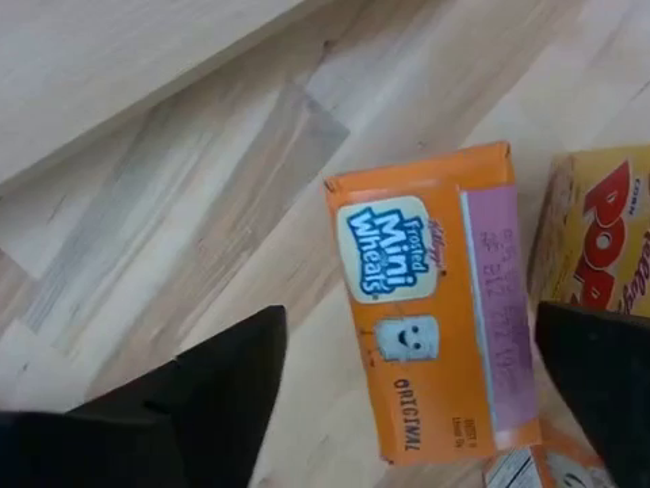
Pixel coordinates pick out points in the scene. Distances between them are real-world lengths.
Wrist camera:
dist the point at (415, 311) to the point at (121, 35) = 6.6 inches
dist the point at (137, 64) to the point at (2, 52) = 2.4 inches
dist the point at (168, 49) to the point at (148, 80) = 0.6 inches
the point at (2, 52) distance to camera = 7.8 inches
